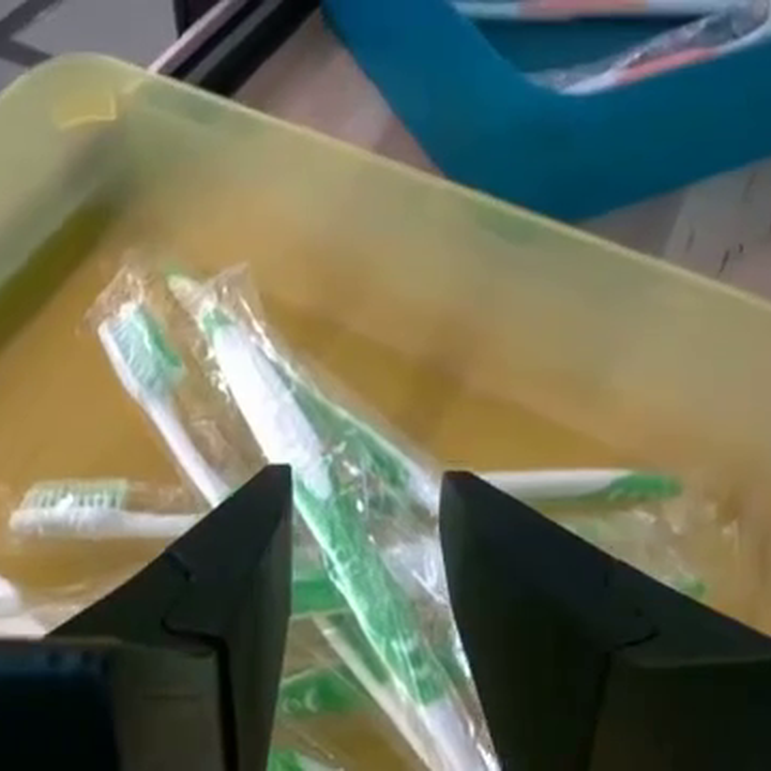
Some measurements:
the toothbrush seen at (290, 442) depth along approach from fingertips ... 6.3 centimetres.
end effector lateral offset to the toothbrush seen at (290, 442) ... Left by 1.4 centimetres.
